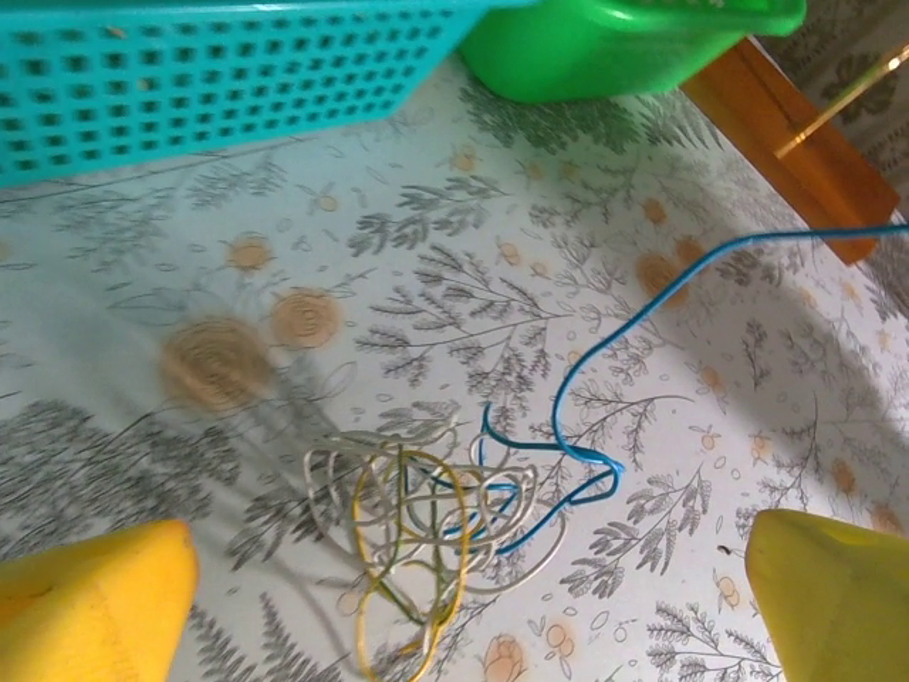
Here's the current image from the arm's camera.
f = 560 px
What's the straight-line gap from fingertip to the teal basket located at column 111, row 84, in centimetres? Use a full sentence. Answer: The teal basket located at column 111, row 84 is located 19.3cm from the end effector's fingertips.
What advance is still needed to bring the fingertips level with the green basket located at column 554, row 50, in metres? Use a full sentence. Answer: Measured along the approach axis, the fingertips are short of the green basket located at column 554, row 50 by 0.271m.
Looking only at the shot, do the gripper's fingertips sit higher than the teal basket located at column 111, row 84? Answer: No.
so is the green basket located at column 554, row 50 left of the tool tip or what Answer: No.
